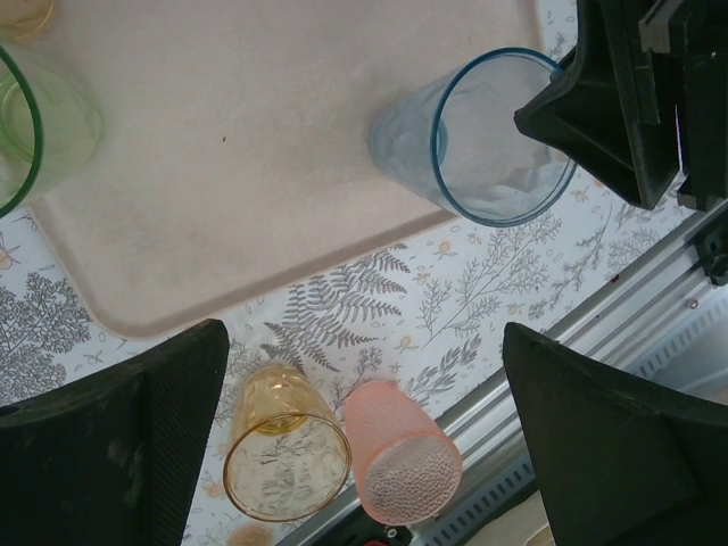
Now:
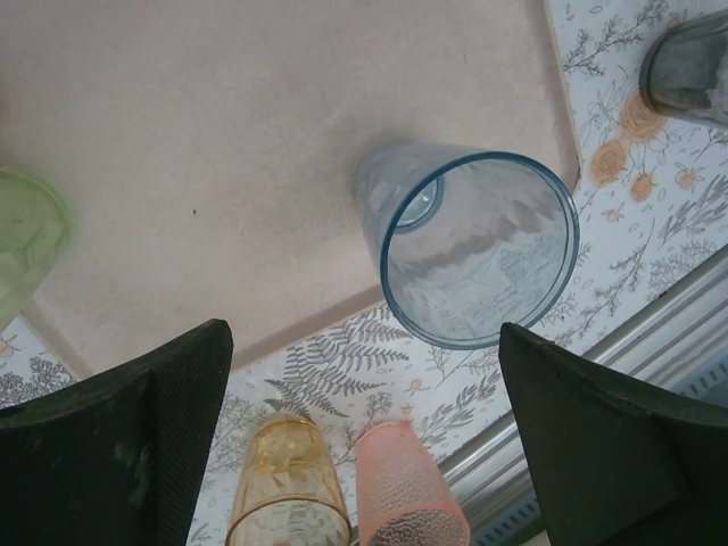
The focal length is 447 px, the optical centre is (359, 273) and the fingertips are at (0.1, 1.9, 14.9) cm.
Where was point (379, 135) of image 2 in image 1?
[395, 93]
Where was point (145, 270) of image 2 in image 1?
[166, 190]
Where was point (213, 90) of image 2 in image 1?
[258, 30]
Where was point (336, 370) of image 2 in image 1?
[333, 319]
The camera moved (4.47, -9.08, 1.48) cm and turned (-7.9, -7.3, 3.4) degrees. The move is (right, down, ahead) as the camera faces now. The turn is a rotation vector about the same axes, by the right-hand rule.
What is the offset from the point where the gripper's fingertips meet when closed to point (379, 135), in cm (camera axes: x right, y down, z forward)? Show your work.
Same point in image 1: (395, 93)
Lens distortion: small
Without the rotation = (395, 93) rotated by (7.9, 7.3, -3.4) degrees = (444, 9)
Shift in y = 9 - 135 = -126 px
Pixels from centre = 9 - 273 = -264 px
Depth = (focal length * move down - pixels from centre * move ahead) / shift = (447 * (-9.08) - (-264) * 1.48) / (-126) = (-4058.76 - (-390.72)) / (-126) = -3668.04 / (-126) = 29.1 cm
Right of the camera = (x - centre x) * depth / focal length = (379 - 359) * 29.1 / 447 = 1.3 cm
Down from the camera = (y - centre y) * depth / focal length = (135 - 273) * 29.1 / 447 = -9.0 cm
From the fingertips = (right, down, depth) - fingertips = (1.3, -9.0, 29.1) - (0.1, 1.9, 14.9) = (1.2, -10.9, 14.2) cm
Between the fingers? no
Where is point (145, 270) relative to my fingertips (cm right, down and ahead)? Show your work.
Same point in image 1: (166, 190)
Lens distortion: small
Without the rotation = (166, 190) rotated by (7.9, 7.3, -3.4) degrees = (219, 140)
Shift in y = 140 - 270 = -130 px
Pixels from centre = 140 - 273 = -133 px
Depth = (focal length * move down - pixels from centre * move ahead) / shift = (447 * (-9.08) - (-133) * 1.48) / (-130) = (-4058.76 - (-196.84)) / (-130) = -3861.92 / (-130) = 29.7 cm
Right of the camera: about -14.4 cm
Down from the camera: about -0.3 cm
From the fingertips = (right, down, depth) - fingertips = (-14.4, -0.3, 29.7) - (0.1, 1.9, 14.9) = (-14.5, -2.2, 14.8) cm
Between the fingers? no
